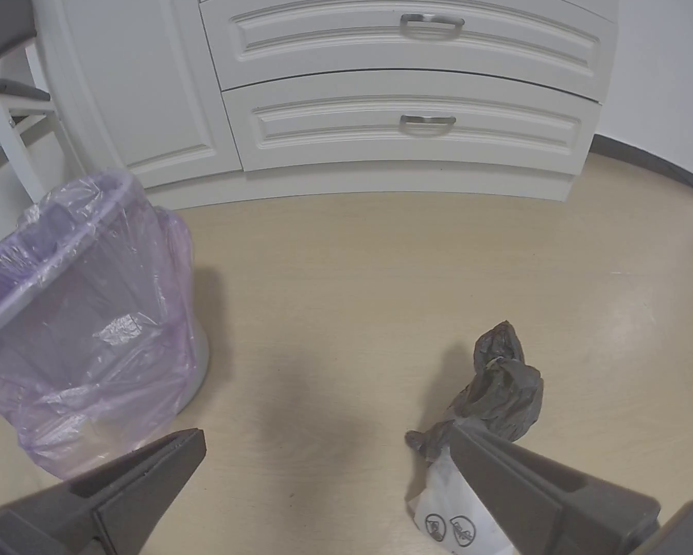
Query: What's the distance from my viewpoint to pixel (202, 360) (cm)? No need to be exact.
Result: 30cm
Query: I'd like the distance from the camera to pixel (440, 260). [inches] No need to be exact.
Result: 17in
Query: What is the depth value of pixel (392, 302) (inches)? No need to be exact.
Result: 15in
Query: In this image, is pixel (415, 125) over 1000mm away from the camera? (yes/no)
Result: No
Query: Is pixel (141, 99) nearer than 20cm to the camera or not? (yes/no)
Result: No
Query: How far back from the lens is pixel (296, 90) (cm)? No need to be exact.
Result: 45cm
